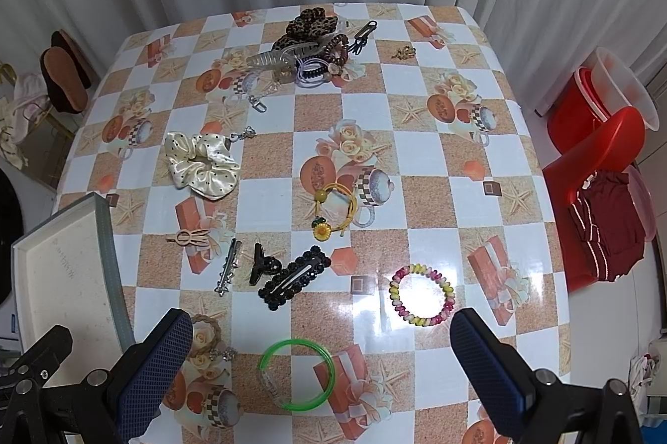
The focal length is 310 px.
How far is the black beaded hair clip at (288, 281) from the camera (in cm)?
33.1
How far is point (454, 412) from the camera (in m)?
0.27
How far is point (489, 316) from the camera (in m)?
0.30
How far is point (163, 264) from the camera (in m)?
0.33
